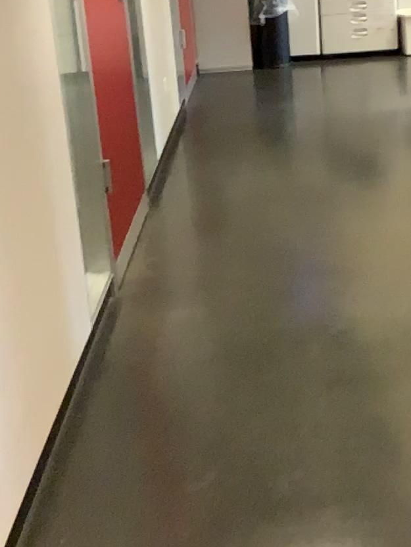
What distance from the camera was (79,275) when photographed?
128 inches

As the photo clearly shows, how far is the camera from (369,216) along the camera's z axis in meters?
4.35

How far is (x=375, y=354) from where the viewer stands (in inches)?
124

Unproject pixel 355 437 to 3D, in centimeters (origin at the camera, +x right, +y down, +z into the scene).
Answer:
(38, 42, 273)

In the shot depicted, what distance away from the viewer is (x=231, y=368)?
10.4 feet

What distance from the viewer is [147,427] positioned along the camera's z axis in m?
2.90

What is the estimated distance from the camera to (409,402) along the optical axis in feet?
9.41

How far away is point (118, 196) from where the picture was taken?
12.9ft

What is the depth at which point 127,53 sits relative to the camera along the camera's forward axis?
4.20 metres

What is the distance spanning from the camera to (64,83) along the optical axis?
11.4ft
